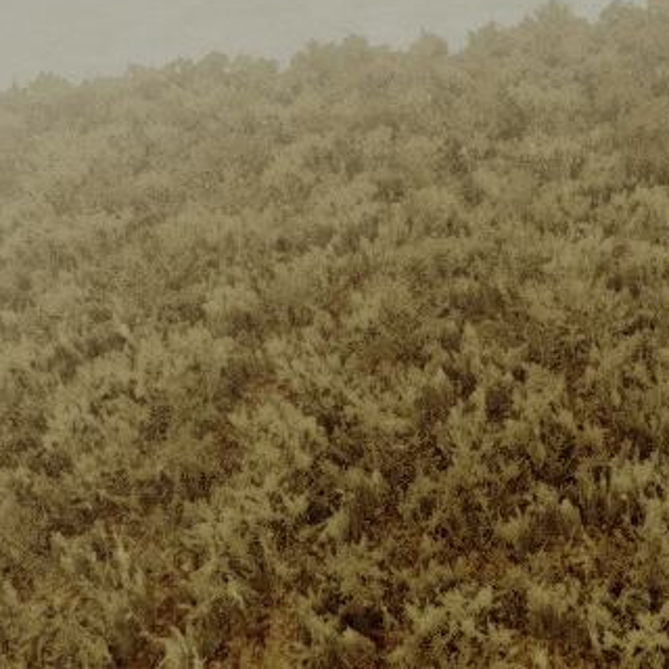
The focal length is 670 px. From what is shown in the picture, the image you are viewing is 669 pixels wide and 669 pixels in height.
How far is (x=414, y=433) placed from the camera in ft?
14.6

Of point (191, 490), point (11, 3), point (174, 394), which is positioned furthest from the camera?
point (11, 3)

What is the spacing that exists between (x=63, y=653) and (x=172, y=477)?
3.23 ft

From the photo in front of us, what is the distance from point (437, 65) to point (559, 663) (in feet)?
26.6

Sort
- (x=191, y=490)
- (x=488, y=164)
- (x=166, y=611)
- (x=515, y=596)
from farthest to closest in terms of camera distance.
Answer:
(x=488, y=164), (x=191, y=490), (x=166, y=611), (x=515, y=596)

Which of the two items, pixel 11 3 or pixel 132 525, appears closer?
pixel 132 525

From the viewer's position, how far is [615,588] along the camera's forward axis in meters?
3.57

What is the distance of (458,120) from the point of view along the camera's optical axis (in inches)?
306

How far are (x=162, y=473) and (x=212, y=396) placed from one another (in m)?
0.65

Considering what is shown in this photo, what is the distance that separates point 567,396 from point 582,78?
6.61m

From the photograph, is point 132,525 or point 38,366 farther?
point 38,366

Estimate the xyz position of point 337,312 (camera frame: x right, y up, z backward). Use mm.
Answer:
(59, 224, -5968)

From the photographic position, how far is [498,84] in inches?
348

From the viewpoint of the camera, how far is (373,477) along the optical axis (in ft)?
13.4

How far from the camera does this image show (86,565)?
447 cm

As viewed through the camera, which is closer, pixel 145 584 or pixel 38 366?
pixel 145 584

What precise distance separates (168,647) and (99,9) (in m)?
23.7

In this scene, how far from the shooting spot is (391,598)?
367 centimetres

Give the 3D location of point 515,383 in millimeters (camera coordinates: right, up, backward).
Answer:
(1253, -324, -4589)

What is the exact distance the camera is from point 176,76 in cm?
1174

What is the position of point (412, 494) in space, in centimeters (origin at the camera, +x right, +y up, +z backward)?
(49, -90, -413)

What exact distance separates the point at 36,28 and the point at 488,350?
2151cm

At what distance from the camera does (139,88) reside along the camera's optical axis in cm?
1147
